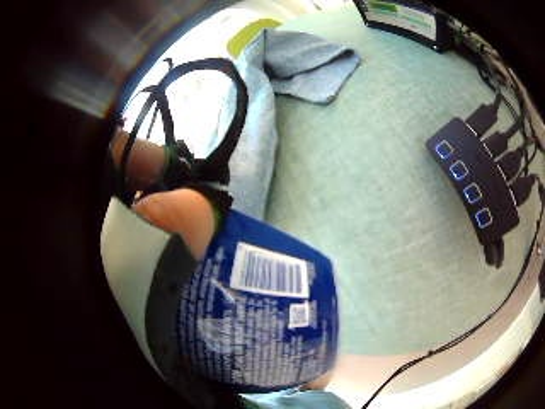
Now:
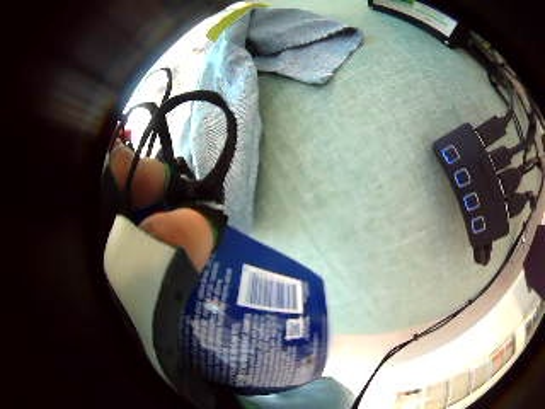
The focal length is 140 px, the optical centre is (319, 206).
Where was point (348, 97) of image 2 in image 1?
[349, 112]
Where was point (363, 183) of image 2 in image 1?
[363, 186]
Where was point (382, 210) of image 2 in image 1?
[382, 212]
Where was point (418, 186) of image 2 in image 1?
[417, 187]
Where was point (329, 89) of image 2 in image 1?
[333, 107]
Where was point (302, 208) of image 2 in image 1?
[308, 210]
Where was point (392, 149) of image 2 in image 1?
[389, 153]
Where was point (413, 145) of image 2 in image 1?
[409, 148]
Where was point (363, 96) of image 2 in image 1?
[362, 109]
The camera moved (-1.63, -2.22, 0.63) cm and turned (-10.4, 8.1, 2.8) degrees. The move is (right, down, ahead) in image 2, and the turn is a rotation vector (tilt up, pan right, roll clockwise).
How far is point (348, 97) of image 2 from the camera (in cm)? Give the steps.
Same point in image 1: (349, 112)
Lens distortion: too large to triangulate
Depth ~ 9.8 cm
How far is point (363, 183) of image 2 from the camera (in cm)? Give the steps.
Same point in image 1: (363, 186)
Lens distortion: small
Without the rotation = (363, 186) rotated by (10.4, -8.1, -2.8) degrees = (342, 158)
Shift in y = 158 - 183 = -25 px
Pixels from centre = 158 - 206 = -48 px
Depth = (focal length * move down - pixels from centre * move ahead) / shift = (140 * (-2.22) - (-48) * 0.63) / (-25) = (-310.8 - (-30.24)) / (-25) = -280.56 / (-25) = 11.2 cm
